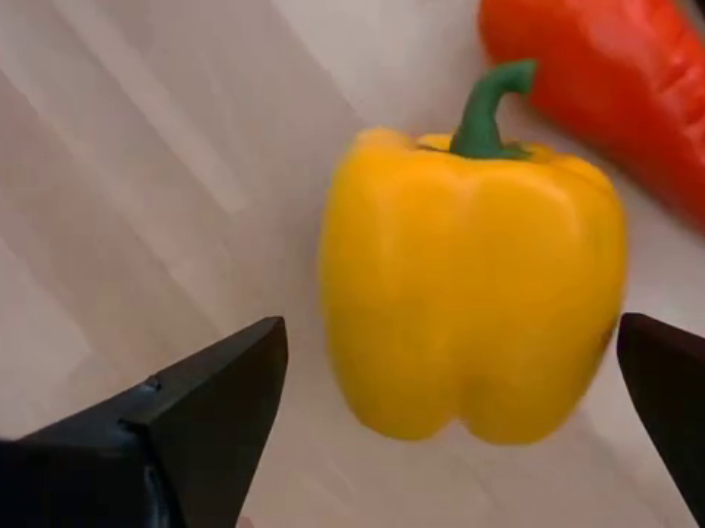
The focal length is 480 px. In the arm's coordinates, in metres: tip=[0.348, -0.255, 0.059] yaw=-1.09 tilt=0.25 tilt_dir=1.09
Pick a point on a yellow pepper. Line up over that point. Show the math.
Yellow pepper: pixel (472, 283)
Spot straight below the gripper: (447, 348)
Error right in the picture ≈ 0.005 m
Error up in the picture ≈ 0.018 m
Picture right, in the arm's axes = (cos(yaw), sin(yaw)) = (cos(-1.09), sin(-1.09)) = (0.462, -0.887)
Picture up, in the arm's axes = (-sin(yaw), cos(yaw)) = (0.887, 0.462)
Move = error right × picture right + error up × picture up = 0.005 × (0.462, -0.887) + 0.018 × (0.887, 0.462) = (0.018, 0.004) m
New position = tip + move = (0.348, -0.255) + (0.018, 0.004) = (0.366, -0.251) m
Distance to move = √(0.018² + 0.004²) = 0.018 m
Lined up before the move (within 0.02 m)? 0.018 < 0.02, so yes
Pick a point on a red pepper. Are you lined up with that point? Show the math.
Red pepper: pixel (667, 134)
Spot straight below the gripper: (447, 348)
Error right in the picture ≈ 0.053 m
Error up in the picture ≈ 0.050 m
Picture right, in the arm's axes = (cos(yaw), sin(yaw)) = (cos(-1.09), sin(-1.09)) = (0.462, -0.887)
Picture up, in the arm's axes = (-sin(yaw), cos(yaw)) = (0.887, 0.462)
Move = error right × picture right + error up × picture up = 0.053 × (0.462, -0.887) + 0.050 × (0.887, 0.462) = (0.069, -0.024) m
New position = tip + move = (0.348, -0.255) + (0.069, -0.024) = (0.417, -0.279) m
Distance to move = √(0.069² + (-0.024)²) = 0.073 m
Lined up (within 0.02 m)? 0.073 ≥ 0.02, so no
